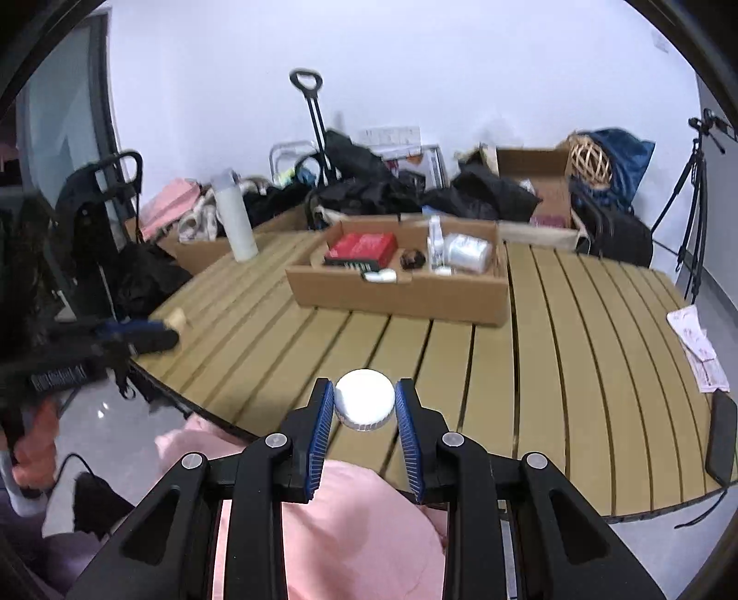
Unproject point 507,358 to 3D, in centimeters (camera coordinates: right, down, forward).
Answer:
(17.2, 5.4, 30.7)

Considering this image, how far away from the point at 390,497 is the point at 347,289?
278 millimetres

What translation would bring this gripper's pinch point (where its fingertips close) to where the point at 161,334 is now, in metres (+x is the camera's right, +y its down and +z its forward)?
(-0.137, -0.022, 0.026)

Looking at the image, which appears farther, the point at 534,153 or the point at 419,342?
the point at 534,153

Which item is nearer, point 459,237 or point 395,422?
point 395,422

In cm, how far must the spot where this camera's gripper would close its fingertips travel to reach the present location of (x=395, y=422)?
15.6

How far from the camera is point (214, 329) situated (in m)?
0.43

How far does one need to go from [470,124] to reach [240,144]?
3.669 ft

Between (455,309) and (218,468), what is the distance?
330 millimetres

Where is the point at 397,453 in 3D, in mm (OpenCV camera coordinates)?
(31, 129, 238)

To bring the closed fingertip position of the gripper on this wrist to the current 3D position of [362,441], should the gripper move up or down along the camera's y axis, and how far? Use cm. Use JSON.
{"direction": "down", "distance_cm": 8.6}

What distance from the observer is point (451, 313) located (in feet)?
1.17

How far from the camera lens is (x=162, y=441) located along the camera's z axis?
0.871 ft

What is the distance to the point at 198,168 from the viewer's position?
53.34 inches

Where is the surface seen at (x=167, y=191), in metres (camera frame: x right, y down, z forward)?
(-1.104, -0.686, 1.203)

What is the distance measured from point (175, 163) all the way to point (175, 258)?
3.074 ft

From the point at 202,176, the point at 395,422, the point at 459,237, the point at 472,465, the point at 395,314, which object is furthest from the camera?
the point at 202,176

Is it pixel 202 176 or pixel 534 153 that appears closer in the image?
pixel 534 153

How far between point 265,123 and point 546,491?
4.944ft

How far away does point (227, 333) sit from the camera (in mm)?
419

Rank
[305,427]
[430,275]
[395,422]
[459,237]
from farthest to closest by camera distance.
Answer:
[459,237] → [430,275] → [395,422] → [305,427]

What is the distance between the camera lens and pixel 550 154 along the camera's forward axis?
0.51m

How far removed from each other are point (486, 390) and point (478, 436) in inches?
2.27

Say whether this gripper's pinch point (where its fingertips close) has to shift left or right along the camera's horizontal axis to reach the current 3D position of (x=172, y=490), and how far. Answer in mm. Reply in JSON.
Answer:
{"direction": "left", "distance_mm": 53}

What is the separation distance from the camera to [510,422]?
0.24m

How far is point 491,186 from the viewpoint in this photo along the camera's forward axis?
522 millimetres

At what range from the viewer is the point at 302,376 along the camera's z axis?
33.0 centimetres
